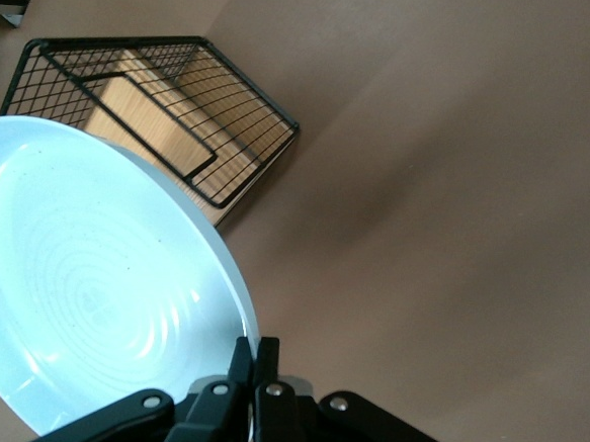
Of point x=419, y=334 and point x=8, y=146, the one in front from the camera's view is point x=8, y=146.
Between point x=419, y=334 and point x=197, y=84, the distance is 44.0 cm.
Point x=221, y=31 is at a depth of 44.8 cm.
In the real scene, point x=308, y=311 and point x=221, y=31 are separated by 39.5 cm, point to point.
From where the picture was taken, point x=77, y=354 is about 20.8 cm away.
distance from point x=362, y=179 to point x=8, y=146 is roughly 38.4 cm
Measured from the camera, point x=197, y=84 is 39.8 cm away.
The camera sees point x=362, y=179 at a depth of 48.5 cm.
